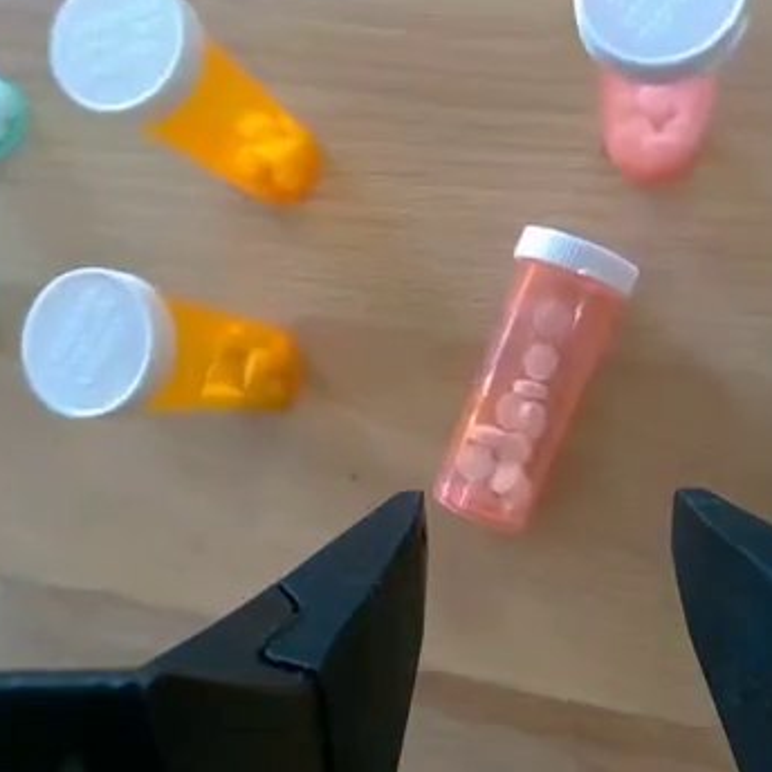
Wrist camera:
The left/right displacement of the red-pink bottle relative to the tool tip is 2 mm to the left.
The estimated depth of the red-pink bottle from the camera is 162 mm.
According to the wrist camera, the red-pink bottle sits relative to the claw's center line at 1 mm up.
